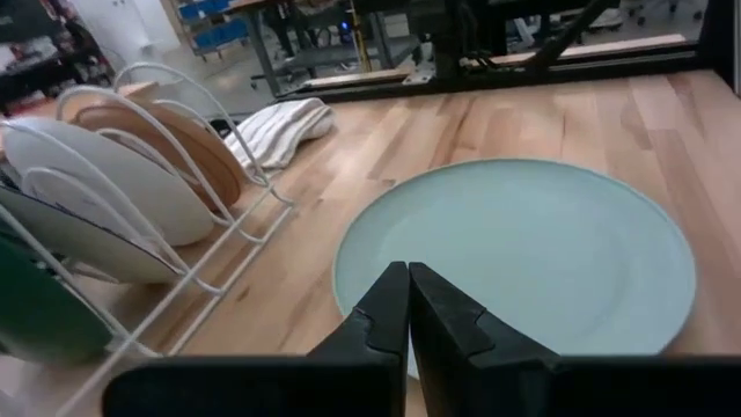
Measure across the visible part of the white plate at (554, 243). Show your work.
Real size ≈ 27.2 cm
Opposite edges: (353, 221), (694, 283)
Size in the image = √((694 - 353)² + (283 - 221)²) = 347 px
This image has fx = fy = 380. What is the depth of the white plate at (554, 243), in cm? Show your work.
Distance from the camera = focal length × real size / size in the image = 380 × 27.2 / 347 = 29.8 cm
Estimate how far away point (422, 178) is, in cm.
41.8
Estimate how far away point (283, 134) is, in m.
0.596
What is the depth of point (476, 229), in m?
0.348
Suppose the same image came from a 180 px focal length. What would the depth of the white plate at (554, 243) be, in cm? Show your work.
Distance from the camera = focal length × real size / size in the image = 180 × 27.2 / 347 = 14.1 cm
